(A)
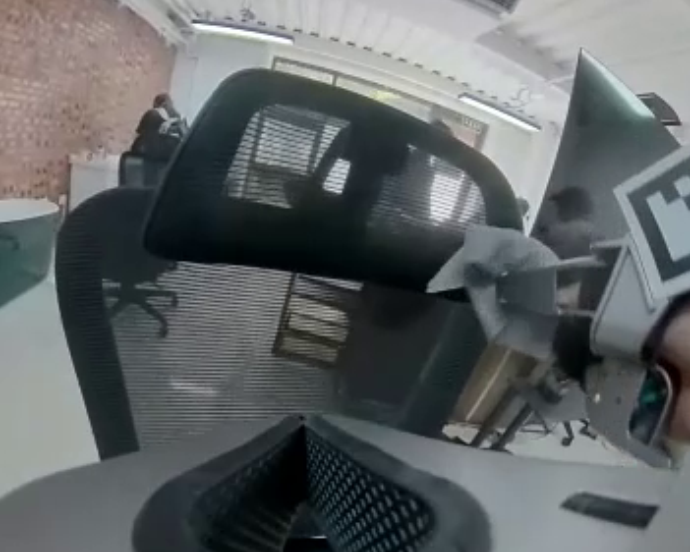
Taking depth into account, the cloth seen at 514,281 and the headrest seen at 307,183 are 18 cm apart.
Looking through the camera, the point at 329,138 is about 21 cm away.
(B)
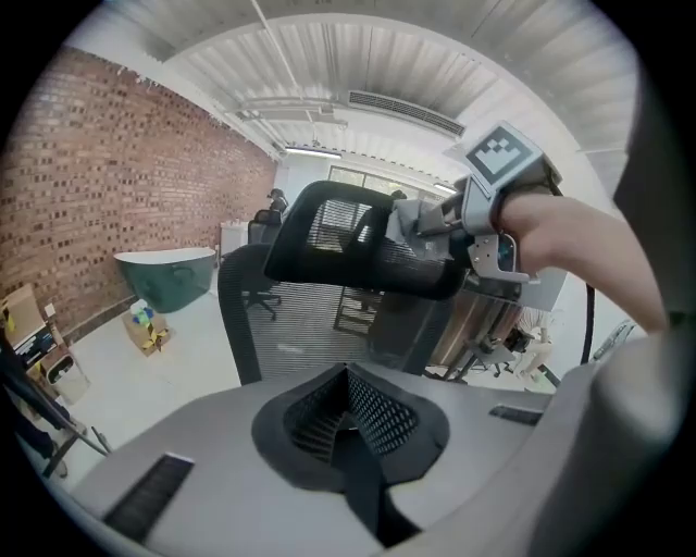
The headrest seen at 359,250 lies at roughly 24 cm from the camera.
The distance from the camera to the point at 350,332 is 30 cm.
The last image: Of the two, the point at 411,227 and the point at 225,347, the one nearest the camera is the point at 411,227.
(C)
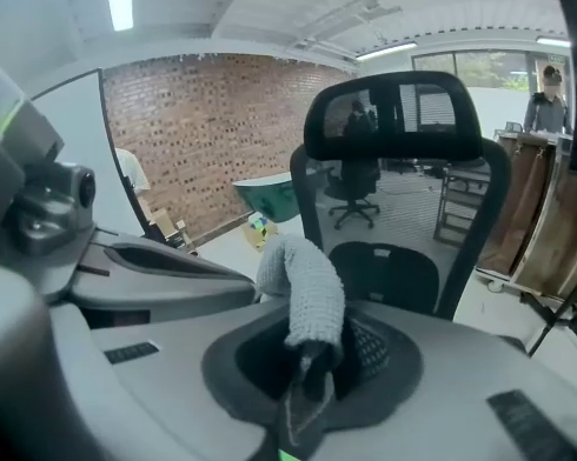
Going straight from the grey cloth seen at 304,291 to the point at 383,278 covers 43 cm.
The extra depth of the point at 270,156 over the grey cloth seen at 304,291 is 241 cm.
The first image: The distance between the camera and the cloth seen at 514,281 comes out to 22 cm.
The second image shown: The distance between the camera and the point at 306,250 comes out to 21 cm.
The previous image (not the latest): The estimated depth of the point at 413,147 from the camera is 221 cm.
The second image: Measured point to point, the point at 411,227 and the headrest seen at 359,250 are 9 cm apart.
